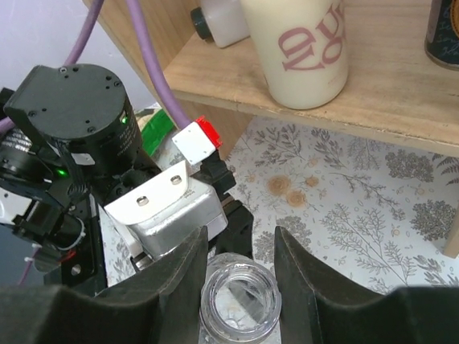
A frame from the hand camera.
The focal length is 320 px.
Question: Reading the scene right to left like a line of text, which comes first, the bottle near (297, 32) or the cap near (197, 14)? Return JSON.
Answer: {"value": "the bottle"}

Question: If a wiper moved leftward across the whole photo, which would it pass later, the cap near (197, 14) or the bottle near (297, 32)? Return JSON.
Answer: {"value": "the cap"}

